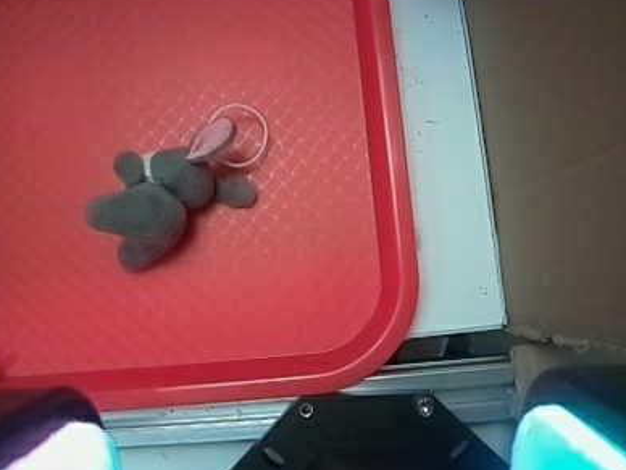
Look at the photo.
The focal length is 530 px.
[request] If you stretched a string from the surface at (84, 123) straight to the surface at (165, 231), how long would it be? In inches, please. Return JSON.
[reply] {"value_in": 3.6}
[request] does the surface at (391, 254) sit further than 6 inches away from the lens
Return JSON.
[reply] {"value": true}
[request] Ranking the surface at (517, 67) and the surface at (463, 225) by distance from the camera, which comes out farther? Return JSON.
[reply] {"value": "surface at (463, 225)"}
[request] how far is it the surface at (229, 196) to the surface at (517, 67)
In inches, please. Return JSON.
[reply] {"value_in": 6.2}
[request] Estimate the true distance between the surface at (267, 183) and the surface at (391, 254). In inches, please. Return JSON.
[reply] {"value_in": 3.0}
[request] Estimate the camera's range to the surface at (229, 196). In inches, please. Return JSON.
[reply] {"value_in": 11.3}
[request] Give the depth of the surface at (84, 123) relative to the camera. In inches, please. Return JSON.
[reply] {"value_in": 11.5}
